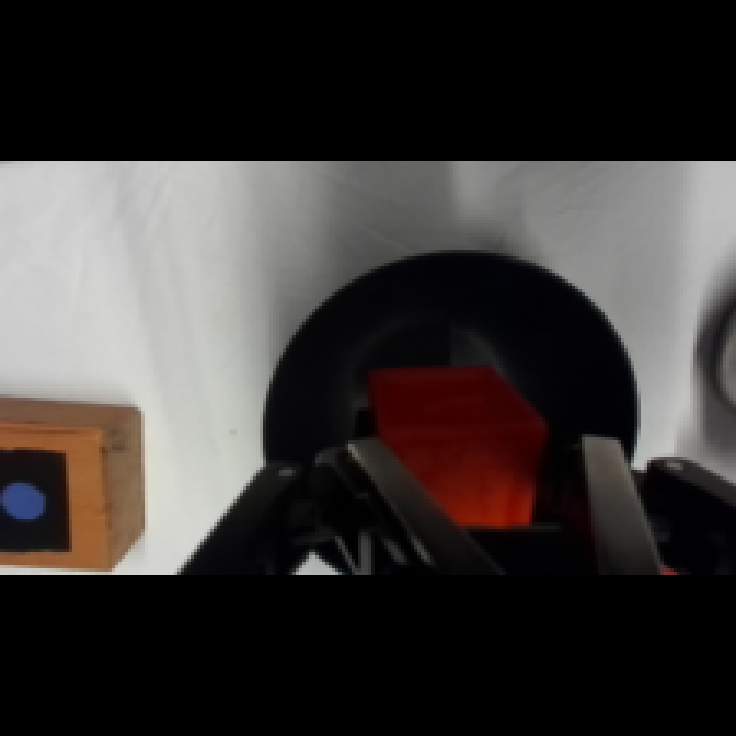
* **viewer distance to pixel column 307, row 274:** 226 mm
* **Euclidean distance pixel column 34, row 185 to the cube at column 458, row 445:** 255 mm
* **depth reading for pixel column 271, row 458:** 186 mm
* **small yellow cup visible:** no
